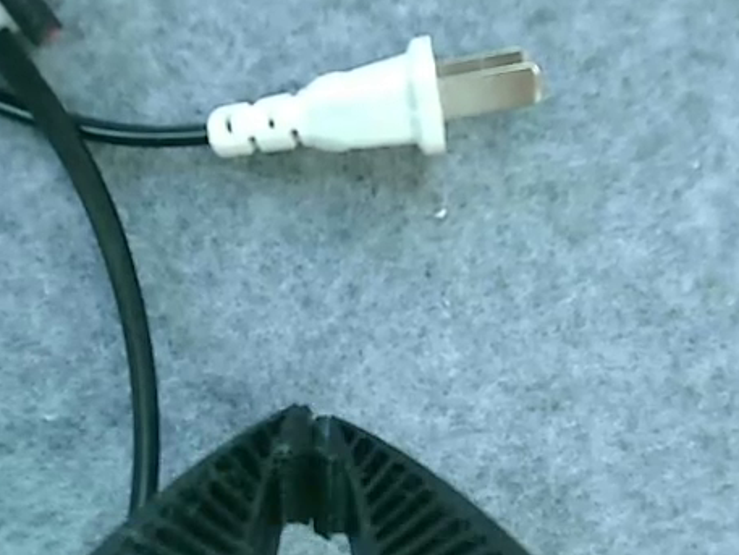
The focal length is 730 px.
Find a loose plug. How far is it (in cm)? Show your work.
Position in the image: (359, 105)
Edge pixels: (262, 98), (542, 93)
Apparent size = √((542 - 262)² + (98 - 93)²) = 280 px
True size ≈ 4.7 cm
Depth = focal length · true size / apparent size = 730 · 4.7 / 280 = 12.3 cm
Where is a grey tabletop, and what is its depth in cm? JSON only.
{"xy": [679, 314], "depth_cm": 14.2}
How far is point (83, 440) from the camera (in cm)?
14.3
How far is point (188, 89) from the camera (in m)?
0.135
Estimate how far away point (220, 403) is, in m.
0.142
